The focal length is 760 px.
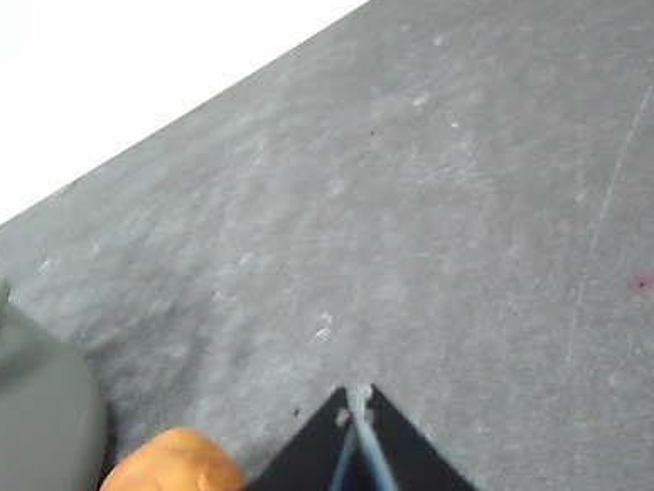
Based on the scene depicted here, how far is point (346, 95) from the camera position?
0.60 metres

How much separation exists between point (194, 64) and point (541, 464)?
667 millimetres

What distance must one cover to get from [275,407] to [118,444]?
0.11 m

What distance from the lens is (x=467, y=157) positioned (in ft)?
1.38

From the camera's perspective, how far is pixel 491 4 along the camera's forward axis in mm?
562

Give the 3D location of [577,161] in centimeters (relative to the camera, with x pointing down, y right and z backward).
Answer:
(-4.0, 11.9, -35.8)

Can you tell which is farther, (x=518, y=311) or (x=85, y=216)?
(x=85, y=216)

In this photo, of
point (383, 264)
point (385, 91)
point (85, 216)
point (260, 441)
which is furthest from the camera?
point (85, 216)

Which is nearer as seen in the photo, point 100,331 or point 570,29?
point 570,29

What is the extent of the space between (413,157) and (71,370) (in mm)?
227

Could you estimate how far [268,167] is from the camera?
1.923ft

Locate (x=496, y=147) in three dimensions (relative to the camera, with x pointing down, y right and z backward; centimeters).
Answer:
(-5.3, 9.2, -41.0)

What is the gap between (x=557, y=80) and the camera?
0.42m

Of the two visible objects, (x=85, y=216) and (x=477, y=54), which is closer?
(x=477, y=54)

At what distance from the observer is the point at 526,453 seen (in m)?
0.26

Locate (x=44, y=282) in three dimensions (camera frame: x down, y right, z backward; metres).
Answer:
(0.034, -0.254, -0.696)

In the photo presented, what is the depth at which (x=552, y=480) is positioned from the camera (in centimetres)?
24.2

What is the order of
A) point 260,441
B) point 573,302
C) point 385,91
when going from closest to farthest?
point 573,302, point 260,441, point 385,91

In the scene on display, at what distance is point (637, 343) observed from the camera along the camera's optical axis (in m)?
0.26

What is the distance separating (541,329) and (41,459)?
0.22 meters

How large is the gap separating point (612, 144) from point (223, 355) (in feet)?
0.76

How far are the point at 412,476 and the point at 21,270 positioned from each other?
73.9 cm

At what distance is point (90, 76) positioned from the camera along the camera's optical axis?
2.764ft
